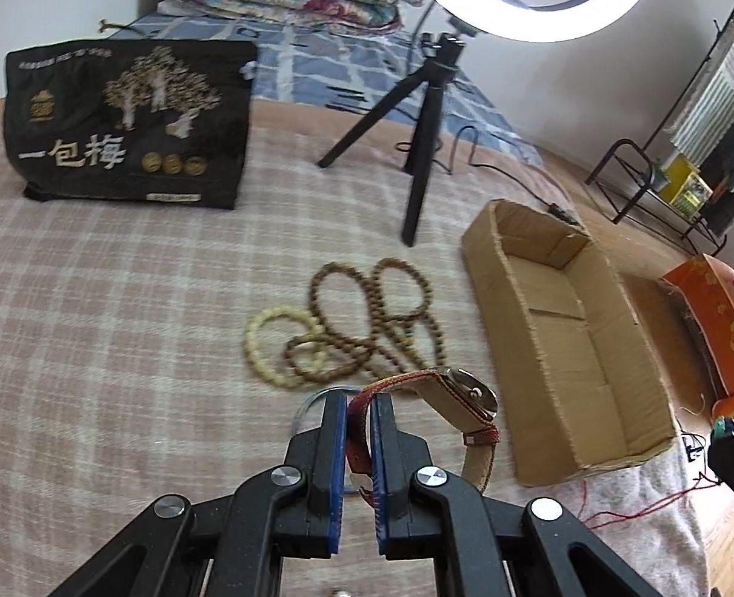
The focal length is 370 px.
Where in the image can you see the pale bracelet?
[281, 346]

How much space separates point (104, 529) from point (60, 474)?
1.66 inches

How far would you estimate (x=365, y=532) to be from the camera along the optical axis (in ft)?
0.63

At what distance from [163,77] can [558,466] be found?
1.272ft

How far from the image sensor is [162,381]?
20.6cm

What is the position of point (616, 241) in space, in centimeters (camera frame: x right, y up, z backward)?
(115.3, 26.7, -143.3)

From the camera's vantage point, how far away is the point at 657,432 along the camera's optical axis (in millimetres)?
257

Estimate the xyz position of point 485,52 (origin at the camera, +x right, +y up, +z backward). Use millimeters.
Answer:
(549, 1123, -1377)

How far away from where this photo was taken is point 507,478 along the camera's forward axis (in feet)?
0.79

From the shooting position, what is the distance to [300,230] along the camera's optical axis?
323 mm

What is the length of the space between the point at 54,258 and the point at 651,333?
1.59 metres

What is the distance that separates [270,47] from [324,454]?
32.59 inches

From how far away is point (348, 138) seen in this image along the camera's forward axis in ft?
1.22

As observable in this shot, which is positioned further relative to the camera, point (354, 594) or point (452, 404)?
point (354, 594)

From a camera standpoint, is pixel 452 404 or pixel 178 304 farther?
pixel 178 304

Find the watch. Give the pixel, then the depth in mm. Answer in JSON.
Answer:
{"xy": [467, 395], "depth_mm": 131}

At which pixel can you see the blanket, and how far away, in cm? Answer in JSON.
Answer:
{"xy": [50, 350], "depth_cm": 18.3}

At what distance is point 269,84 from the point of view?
0.52m

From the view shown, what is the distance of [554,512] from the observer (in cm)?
6.1

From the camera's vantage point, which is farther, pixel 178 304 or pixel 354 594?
pixel 178 304
